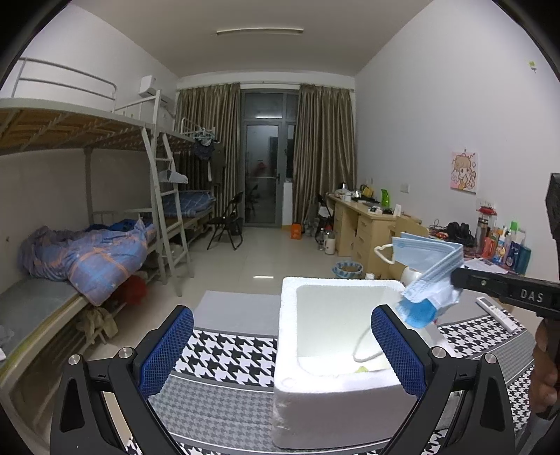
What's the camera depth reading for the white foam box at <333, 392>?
~12 centimeters.
